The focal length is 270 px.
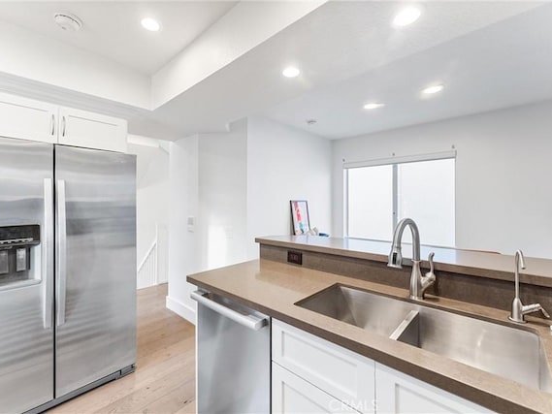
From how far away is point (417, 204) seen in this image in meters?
4.22

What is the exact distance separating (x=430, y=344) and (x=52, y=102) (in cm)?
298

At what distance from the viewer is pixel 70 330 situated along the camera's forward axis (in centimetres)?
179

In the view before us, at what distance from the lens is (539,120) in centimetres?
327

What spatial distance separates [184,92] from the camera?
204 cm

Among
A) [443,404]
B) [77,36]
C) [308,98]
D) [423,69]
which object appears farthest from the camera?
[308,98]

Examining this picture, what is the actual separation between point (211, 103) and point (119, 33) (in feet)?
2.54

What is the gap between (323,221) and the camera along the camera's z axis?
4661 mm

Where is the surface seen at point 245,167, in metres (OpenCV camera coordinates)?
(-0.36, -0.47, 3.11)

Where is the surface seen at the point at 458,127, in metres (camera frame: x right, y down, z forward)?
(2.49, -1.09, 3.77)

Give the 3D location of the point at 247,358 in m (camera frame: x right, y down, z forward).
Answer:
(-0.14, 0.73, 1.27)

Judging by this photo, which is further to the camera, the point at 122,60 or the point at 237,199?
the point at 237,199

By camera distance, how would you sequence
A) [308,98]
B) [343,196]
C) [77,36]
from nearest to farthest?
[77,36]
[308,98]
[343,196]

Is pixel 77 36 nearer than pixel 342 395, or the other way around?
pixel 342 395

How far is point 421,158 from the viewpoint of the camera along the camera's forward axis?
4054mm

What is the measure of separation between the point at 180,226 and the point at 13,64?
221 centimetres

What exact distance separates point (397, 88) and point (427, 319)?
7.81 feet

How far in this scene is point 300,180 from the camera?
4.12 metres

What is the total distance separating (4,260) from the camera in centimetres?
154

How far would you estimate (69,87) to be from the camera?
6.33 feet

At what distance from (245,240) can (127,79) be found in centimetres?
195

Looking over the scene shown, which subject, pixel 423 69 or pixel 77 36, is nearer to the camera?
pixel 77 36

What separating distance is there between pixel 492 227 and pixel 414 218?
95cm
